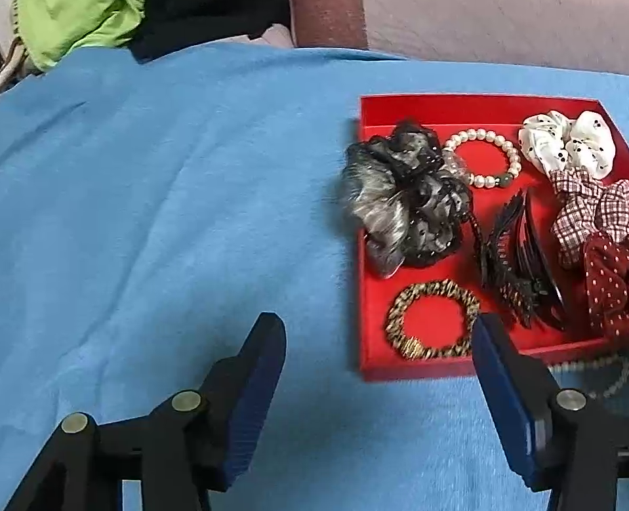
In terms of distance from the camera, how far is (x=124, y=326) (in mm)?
268

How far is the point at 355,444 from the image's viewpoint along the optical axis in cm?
21.0

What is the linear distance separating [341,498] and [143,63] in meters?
0.535

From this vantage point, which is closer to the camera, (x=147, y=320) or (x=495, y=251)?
(x=495, y=251)

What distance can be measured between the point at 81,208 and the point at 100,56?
26.8cm

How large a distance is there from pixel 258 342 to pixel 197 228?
0.747ft

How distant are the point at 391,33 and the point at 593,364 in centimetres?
42.6

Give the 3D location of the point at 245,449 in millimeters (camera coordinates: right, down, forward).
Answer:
(-16, 42, 80)

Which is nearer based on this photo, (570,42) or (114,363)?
(114,363)

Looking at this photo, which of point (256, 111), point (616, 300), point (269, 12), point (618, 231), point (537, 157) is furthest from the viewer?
point (269, 12)

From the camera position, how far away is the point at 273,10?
1.610ft

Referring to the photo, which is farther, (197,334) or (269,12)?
(269,12)

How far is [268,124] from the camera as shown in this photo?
0.378 meters

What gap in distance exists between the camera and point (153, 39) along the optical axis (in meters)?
0.476

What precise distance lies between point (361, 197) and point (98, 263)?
22.2cm

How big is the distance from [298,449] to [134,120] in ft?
1.232

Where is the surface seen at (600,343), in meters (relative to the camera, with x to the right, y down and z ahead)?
(0.158, 0.054, 0.182)

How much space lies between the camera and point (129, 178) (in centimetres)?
35.5

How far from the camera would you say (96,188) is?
35.3 centimetres

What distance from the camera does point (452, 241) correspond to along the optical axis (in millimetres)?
248

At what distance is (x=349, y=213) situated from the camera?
24.8 cm

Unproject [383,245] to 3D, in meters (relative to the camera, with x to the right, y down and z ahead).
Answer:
(0.043, -0.006, 0.249)

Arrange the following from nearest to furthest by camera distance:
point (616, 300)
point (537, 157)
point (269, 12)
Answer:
point (616, 300)
point (537, 157)
point (269, 12)
